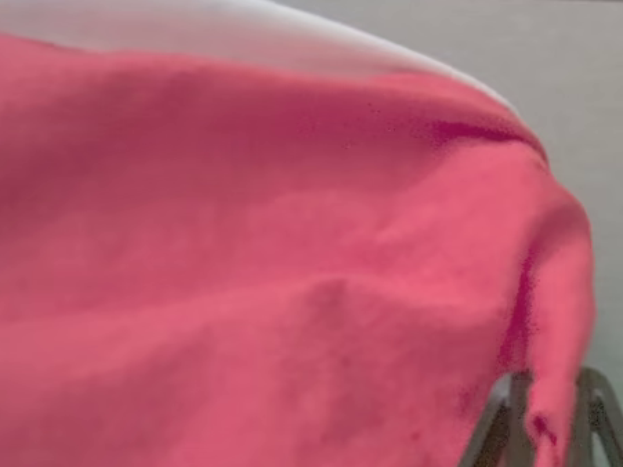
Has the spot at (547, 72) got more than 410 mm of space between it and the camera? no
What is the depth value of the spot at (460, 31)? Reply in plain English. The distance from the camera to the spot at (460, 31) is 261 mm.
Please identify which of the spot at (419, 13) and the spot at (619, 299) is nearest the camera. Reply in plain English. Of the spot at (419, 13) and the spot at (619, 299), the shallower in depth is the spot at (619, 299).
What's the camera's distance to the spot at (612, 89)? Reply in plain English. The picture puts the spot at (612, 89) at a depth of 219 mm.
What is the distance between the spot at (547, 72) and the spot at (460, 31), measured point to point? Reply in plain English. The actual distance between the spot at (547, 72) and the spot at (460, 31) is close to 43 mm.
